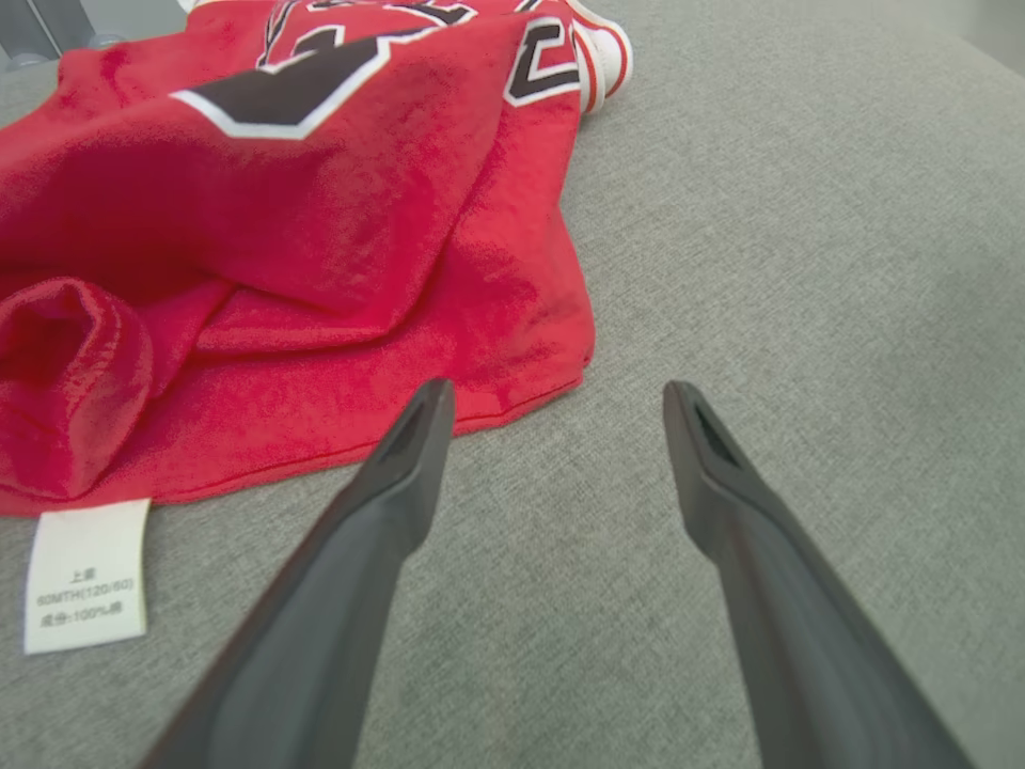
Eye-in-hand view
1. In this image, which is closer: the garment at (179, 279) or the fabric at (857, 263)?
the garment
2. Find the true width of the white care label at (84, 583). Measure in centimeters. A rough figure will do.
3 centimeters
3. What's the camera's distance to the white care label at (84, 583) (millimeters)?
116 millimeters
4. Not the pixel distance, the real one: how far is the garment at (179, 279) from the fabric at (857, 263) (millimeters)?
249 millimeters
